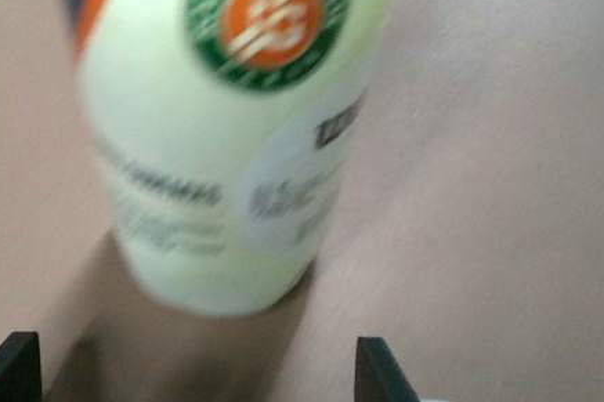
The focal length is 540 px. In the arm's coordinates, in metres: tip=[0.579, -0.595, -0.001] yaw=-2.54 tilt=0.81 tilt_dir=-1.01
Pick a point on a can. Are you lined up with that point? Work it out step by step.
Can: at (228, 64)
Where the gripper would land if lowered straight down: (198, 368)
Gap right in the image ≈ 0.006 m
Gap up in the image ≈ 0.014 m
Image right, in the arm's axes = (cos(yaw), sin(yaw)) = (cos(-2.54), sin(-2.54)) = (-0.824, -0.566)
Image up, in the arm's axes = (-sin(yaw), cos(yaw)) = (0.566, -0.824)
Move = gap right × image right + gap up × image up = 0.006 × (-0.824, -0.566) + 0.014 × (0.566, -0.824) = (0.003, -0.015) m
New position = tip + move = (0.579, -0.595) + (0.003, -0.015) = (0.582, -0.610) m
Length of the move = √(0.003² + (-0.015)²) = 0.015 m
Lined up (within 0.02 m)? 0.015 < 0.02, so yes
